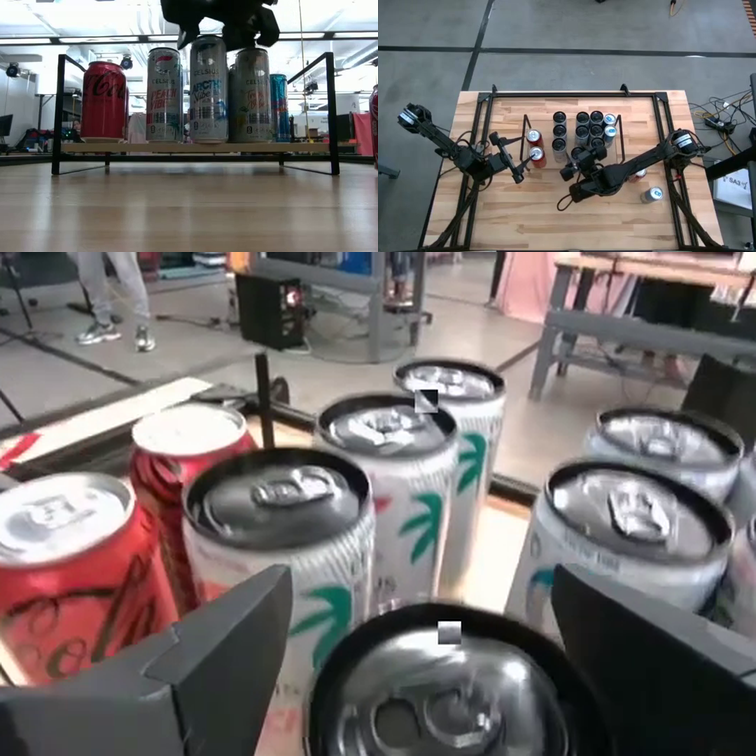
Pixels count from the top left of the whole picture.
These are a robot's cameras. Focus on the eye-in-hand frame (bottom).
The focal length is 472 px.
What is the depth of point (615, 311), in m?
2.647
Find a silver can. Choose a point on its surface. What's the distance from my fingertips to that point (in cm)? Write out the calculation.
Where the fingertips would meet: at (434, 588), depth ≈ 10.9 cm
Silver can: at (444, 694), depth ≈ 8.9 cm
Ahead = object depth - fingertip depth = 8.9 - 10.9 = -2.0 cm
Right of the fingertips ≈ 0.0 cm
Down from the fingertips ≈ 1.7 cm
Total distance = sqrt(ahead^2 + right^2 + down^2) = sqrt((-2.0)^2 + 0.0^2 + 1.7^2) = 2.6 cm
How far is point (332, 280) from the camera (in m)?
3.047
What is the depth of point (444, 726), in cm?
8.5
